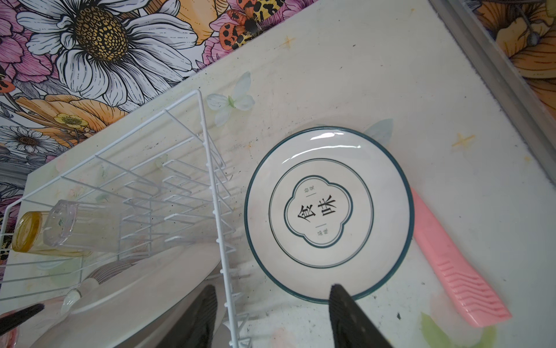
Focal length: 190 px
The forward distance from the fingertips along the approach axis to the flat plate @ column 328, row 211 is fourteen centimetres.
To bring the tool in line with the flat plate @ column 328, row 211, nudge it right.
